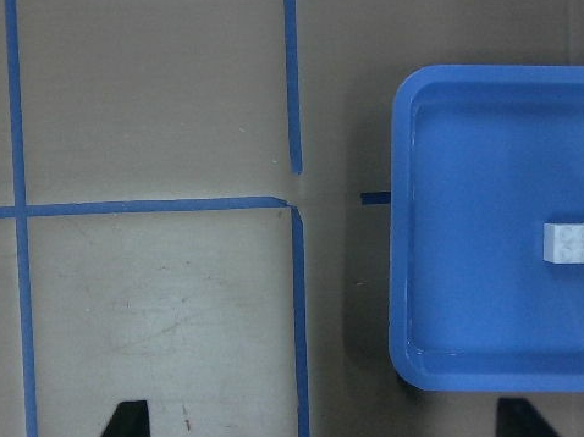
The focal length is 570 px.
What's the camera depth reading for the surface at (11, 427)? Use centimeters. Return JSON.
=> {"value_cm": 50.2}
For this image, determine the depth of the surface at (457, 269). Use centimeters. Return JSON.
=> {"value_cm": 49.5}
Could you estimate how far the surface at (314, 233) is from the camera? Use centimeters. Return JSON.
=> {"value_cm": 49.4}
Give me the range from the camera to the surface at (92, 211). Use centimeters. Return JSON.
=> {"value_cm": 49.0}
